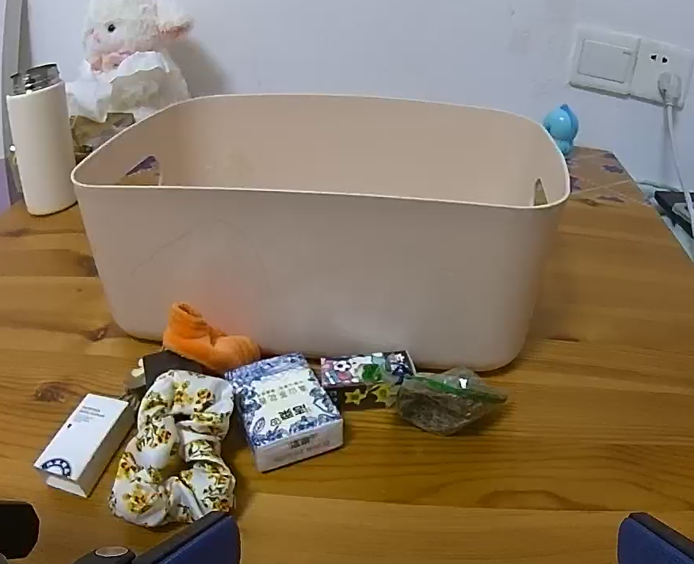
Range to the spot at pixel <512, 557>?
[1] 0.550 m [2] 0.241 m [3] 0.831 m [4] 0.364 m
2
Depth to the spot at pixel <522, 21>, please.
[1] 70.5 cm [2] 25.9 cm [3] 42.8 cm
1
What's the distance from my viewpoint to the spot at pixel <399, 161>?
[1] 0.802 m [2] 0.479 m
2
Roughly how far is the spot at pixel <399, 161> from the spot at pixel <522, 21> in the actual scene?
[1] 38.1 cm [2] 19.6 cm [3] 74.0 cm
1
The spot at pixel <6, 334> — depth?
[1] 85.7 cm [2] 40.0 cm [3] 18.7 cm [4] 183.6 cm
2
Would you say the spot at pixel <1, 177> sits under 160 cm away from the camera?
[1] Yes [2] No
1
